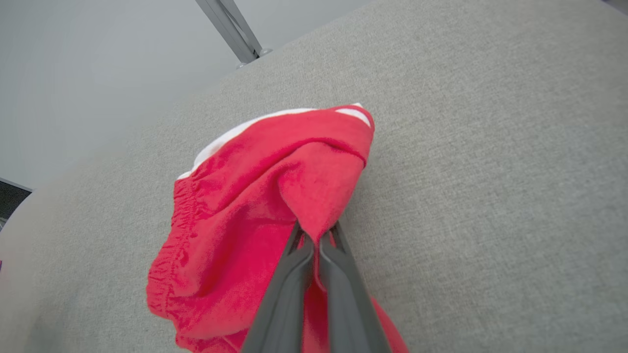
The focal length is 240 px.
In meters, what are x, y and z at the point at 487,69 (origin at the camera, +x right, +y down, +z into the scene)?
(0.135, -0.082, 0.184)

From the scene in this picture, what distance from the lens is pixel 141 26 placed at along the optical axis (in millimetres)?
505

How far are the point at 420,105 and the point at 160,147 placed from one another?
0.30m

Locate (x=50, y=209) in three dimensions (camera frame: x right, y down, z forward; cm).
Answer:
(-40.0, 5.2, 35.1)

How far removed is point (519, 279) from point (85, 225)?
0.41m

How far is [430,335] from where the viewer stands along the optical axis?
0.395ft

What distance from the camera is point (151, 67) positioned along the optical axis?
57.7 centimetres

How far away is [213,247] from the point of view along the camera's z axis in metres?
0.12

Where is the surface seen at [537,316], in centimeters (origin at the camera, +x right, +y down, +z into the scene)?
(10.5, 6.6, 10.8)

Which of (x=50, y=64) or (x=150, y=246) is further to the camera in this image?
(x=50, y=64)

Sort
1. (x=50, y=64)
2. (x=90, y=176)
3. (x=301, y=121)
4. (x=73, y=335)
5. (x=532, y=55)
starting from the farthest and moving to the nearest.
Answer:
(x=50, y=64) > (x=90, y=176) > (x=73, y=335) > (x=532, y=55) > (x=301, y=121)

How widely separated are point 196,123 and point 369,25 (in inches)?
9.22

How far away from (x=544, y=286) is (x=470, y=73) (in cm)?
15.4

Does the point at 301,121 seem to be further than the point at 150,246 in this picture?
No

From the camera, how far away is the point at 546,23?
0.618 feet

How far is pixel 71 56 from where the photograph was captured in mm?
520

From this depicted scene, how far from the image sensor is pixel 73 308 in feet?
0.74

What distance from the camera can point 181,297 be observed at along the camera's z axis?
118 mm

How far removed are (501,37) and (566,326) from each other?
0.21 metres

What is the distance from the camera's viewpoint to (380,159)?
176 millimetres

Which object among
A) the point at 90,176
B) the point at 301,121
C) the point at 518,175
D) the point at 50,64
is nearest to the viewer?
the point at 301,121

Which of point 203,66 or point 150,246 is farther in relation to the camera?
point 203,66

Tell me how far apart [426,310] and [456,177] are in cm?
8.0
